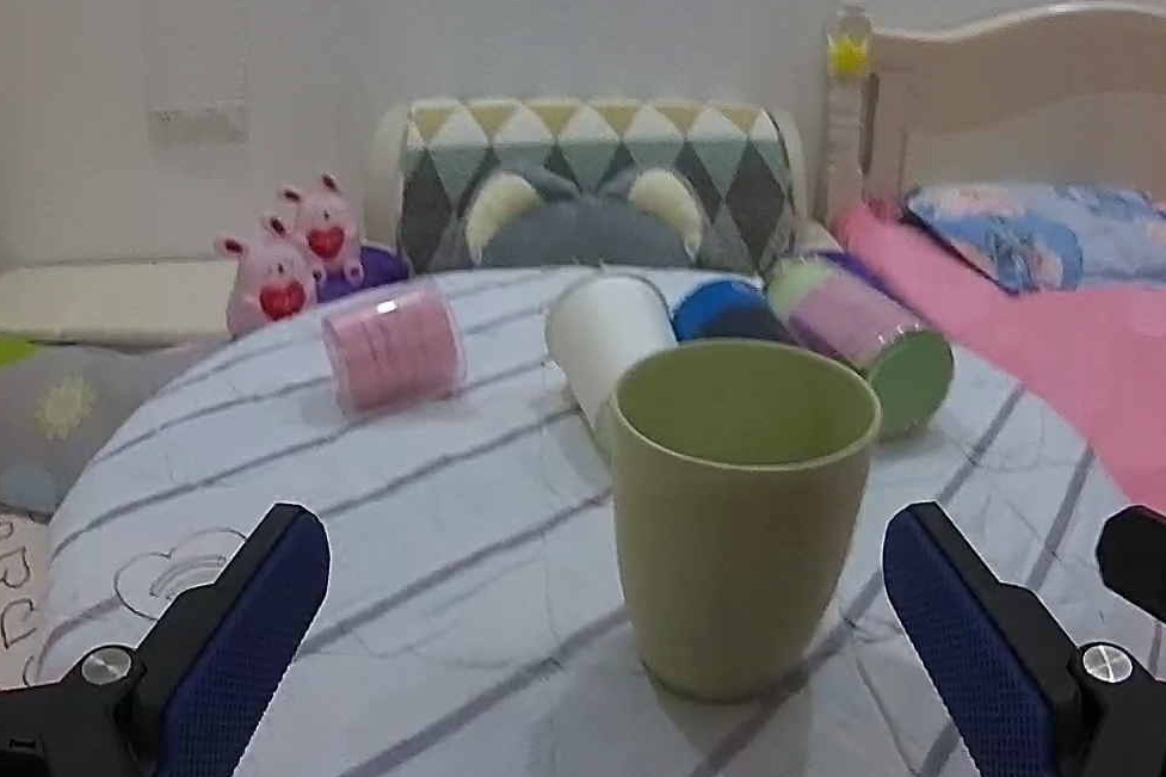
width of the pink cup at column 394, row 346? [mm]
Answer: 72 mm.
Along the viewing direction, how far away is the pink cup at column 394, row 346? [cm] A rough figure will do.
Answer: 39 cm.
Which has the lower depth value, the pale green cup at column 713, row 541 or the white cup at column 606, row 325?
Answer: The pale green cup.
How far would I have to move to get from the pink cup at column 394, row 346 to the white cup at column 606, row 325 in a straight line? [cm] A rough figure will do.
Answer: 12 cm.
